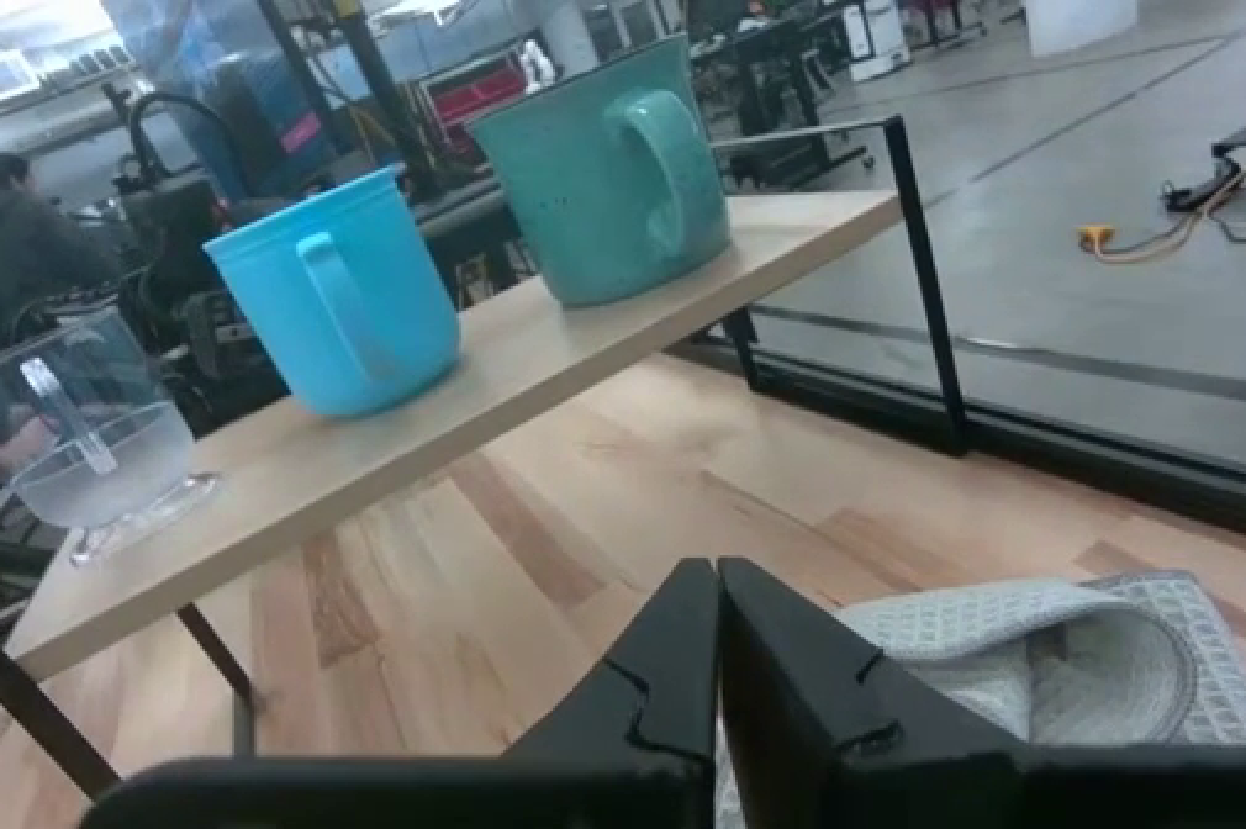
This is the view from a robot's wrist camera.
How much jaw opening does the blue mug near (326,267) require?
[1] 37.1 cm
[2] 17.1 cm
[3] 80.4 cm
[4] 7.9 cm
4
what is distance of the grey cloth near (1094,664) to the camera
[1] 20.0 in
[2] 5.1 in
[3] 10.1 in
3
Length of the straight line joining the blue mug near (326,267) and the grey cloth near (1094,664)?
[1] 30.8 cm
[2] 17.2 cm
1
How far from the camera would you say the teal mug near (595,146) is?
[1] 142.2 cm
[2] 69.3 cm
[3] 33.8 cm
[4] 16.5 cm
3
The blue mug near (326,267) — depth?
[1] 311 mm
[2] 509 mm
1
